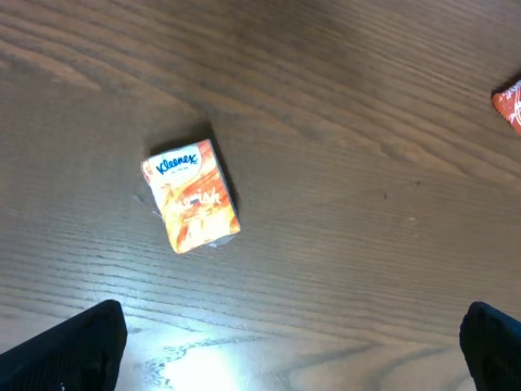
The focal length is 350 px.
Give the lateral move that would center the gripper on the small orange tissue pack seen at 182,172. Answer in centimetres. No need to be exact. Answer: Probably 8 cm to the left.
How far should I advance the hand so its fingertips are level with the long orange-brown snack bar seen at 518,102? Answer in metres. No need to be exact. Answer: About 0.29 m, forward only.
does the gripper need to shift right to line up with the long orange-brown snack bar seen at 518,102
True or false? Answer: true
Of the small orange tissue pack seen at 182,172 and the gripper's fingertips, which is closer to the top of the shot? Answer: The small orange tissue pack seen at 182,172 is nearer the top of the shot than the gripper's fingertips.
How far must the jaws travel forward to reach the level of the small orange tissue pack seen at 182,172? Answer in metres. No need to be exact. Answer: Around 0.17 m to go.
